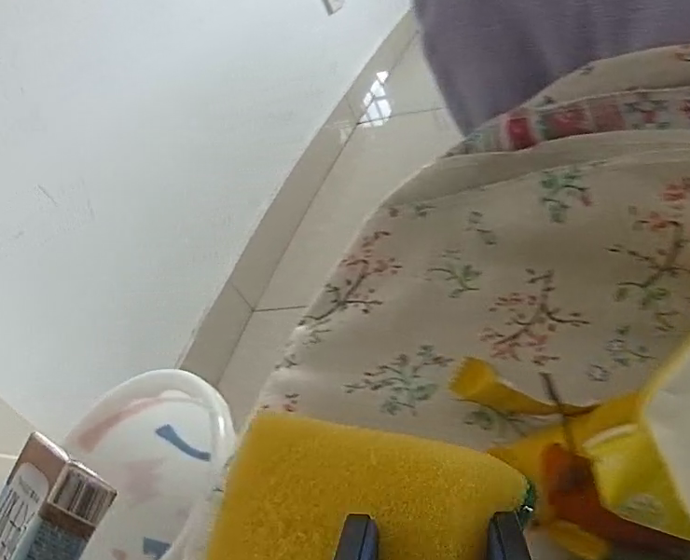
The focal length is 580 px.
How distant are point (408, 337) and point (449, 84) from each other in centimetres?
14.8

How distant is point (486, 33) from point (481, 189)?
0.088m

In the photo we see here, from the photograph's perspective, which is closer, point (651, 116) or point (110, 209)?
point (651, 116)

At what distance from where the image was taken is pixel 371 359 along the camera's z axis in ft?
1.064

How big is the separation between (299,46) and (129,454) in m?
0.956

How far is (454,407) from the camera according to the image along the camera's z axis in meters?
0.279

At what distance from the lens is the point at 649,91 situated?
0.716 feet

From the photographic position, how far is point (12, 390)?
1.905ft

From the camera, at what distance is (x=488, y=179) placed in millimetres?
305

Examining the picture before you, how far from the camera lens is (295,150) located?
1.126 meters

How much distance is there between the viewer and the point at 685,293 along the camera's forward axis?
238mm

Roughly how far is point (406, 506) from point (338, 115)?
4.048 feet

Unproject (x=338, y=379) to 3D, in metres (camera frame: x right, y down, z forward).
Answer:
(-0.004, 0.056, 0.324)

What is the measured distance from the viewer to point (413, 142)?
3.862 feet

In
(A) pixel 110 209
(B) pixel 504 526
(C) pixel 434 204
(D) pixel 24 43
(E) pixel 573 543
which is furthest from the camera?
(A) pixel 110 209

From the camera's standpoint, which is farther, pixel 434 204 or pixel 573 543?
pixel 434 204

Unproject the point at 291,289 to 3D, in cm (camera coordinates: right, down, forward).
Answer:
(-9.0, 1.5, 96.9)
